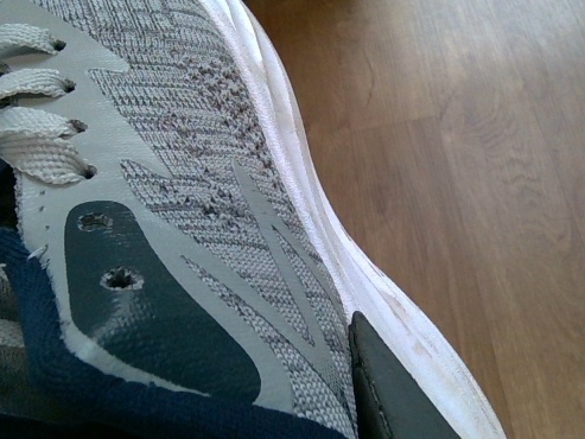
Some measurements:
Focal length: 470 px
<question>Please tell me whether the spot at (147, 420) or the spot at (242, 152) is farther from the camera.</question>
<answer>the spot at (242, 152)</answer>
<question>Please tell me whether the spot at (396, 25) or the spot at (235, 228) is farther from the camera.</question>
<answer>the spot at (396, 25)</answer>
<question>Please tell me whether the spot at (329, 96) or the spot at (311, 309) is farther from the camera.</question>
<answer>the spot at (329, 96)</answer>
